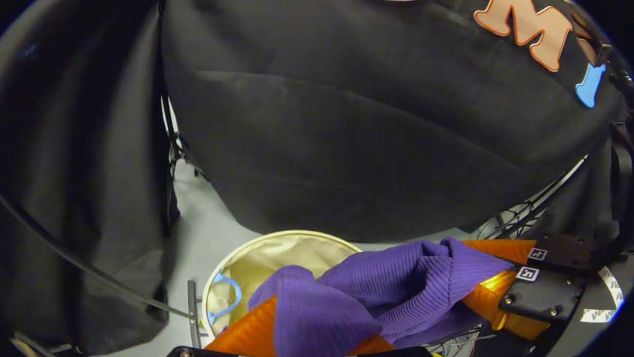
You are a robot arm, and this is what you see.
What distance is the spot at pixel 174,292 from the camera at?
519 mm
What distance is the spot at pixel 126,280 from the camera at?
441 mm
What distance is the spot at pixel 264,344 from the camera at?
78 mm
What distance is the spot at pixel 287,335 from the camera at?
82 mm
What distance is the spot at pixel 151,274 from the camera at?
491 mm
